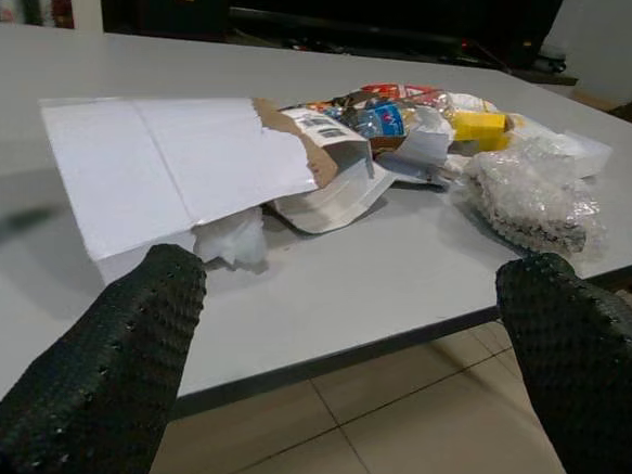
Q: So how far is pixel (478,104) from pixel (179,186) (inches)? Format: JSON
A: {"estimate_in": 14.7}
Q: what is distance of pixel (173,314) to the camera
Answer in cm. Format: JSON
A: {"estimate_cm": 8.4}
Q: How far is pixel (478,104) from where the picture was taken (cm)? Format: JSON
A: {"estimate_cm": 48.8}
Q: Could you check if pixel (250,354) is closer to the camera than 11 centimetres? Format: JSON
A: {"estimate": false}
